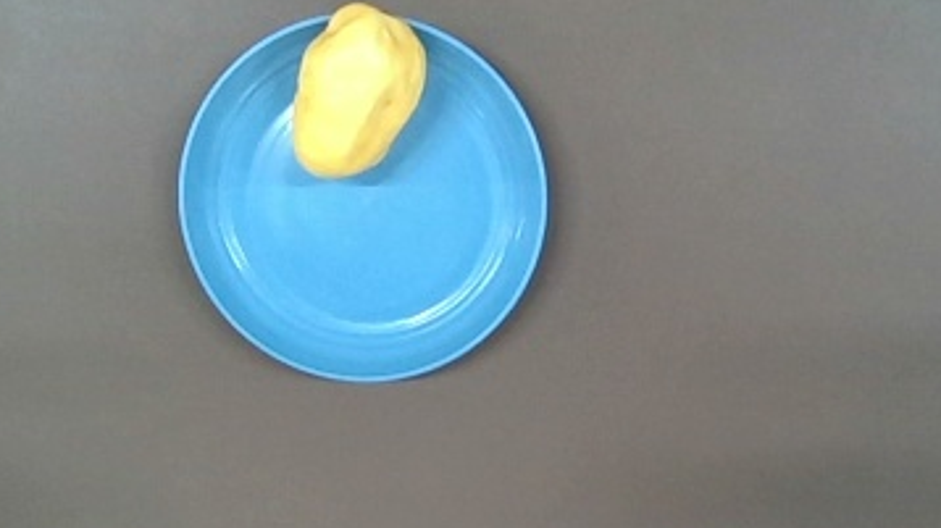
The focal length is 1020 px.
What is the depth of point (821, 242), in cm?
57.0
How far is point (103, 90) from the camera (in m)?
0.570
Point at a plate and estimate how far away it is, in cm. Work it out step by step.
Pixel: (371, 277)
Endpoints: (180, 200), (545, 200)
Size in pixels = 545 - 180 = 365 px
Physical size: about 20.0 cm
Depth = focal length * physical size / size in pixels = 1020 * 20.0 / 365 = 55.9 cm
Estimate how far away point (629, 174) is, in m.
0.567
